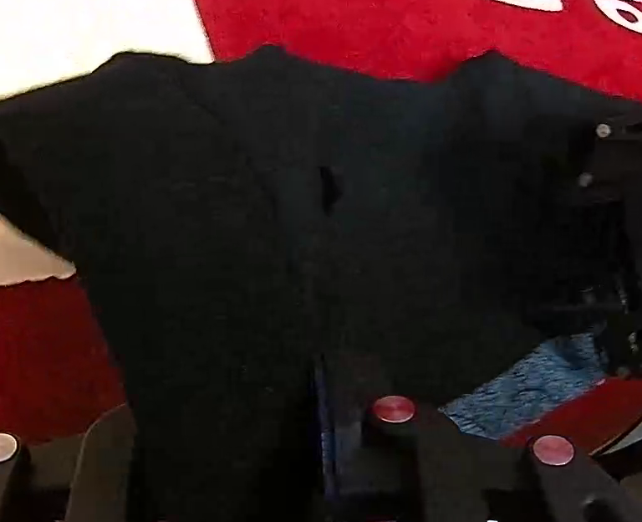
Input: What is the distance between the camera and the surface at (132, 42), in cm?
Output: about 26.8 centimeters
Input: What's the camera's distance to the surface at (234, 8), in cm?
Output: about 30.1 centimeters
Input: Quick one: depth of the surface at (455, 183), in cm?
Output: about 25.5 centimeters
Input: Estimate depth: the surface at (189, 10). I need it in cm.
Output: about 29.1 centimeters
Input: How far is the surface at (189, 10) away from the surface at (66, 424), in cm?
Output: about 25.1 centimeters
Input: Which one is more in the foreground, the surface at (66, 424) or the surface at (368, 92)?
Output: the surface at (66, 424)
